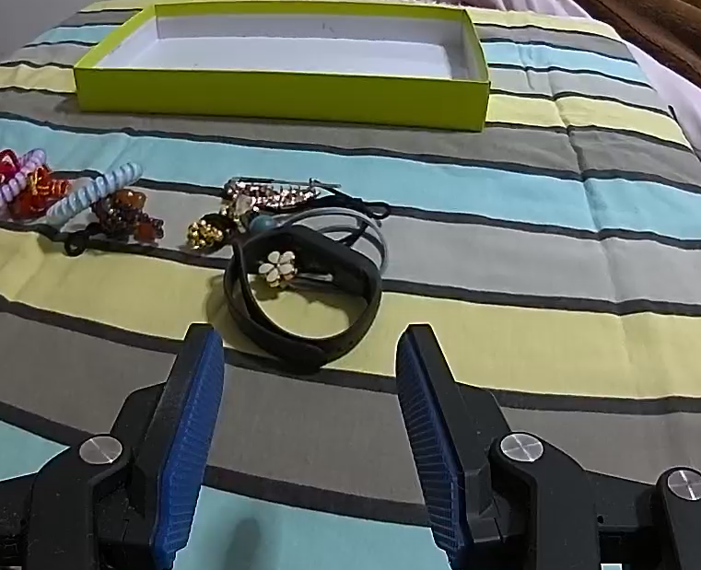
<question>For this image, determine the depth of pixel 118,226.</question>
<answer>253 millimeters</answer>
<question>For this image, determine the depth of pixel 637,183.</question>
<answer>300 millimeters</answer>
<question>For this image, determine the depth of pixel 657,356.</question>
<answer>215 millimeters</answer>
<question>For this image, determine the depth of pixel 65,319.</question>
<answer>223 millimeters</answer>
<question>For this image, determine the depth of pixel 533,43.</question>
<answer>454 millimeters</answer>
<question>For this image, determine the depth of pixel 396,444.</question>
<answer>190 millimeters</answer>
